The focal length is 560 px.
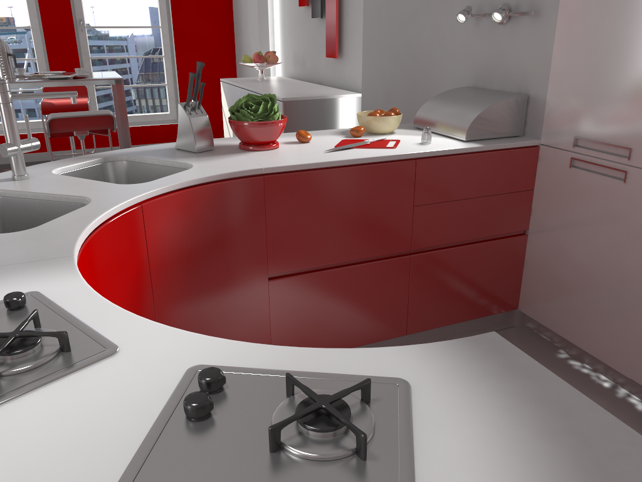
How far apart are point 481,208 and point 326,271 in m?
0.72

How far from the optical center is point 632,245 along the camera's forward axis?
1.98 metres

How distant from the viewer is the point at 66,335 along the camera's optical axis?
0.79 m

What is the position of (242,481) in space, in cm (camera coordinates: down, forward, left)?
(24, 56, 8)

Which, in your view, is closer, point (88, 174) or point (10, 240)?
point (10, 240)

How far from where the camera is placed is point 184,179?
5.67 feet

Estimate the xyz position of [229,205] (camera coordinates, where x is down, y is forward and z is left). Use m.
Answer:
(-0.12, 1.85, 0.31)

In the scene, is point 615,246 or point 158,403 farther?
point 615,246

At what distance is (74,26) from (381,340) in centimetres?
528

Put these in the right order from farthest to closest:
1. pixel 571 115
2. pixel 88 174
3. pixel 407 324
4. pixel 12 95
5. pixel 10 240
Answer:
pixel 407 324 → pixel 571 115 → pixel 88 174 → pixel 12 95 → pixel 10 240

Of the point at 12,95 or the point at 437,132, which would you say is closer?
the point at 12,95

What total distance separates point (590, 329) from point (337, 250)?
3.49 feet

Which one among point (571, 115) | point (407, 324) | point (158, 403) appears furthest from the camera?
point (407, 324)

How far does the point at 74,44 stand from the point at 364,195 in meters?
5.00

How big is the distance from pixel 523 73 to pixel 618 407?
4.51 feet

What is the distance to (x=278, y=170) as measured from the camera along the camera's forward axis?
190cm

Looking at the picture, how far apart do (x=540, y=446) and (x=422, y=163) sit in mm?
1595

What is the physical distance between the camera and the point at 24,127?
5.96 metres

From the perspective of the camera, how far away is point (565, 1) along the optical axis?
6.86ft

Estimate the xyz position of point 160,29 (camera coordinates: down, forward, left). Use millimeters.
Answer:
(-2354, 6185, 1789)

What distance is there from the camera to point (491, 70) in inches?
99.4

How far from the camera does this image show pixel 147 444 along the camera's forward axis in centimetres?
62

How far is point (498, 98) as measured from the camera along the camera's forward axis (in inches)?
91.2
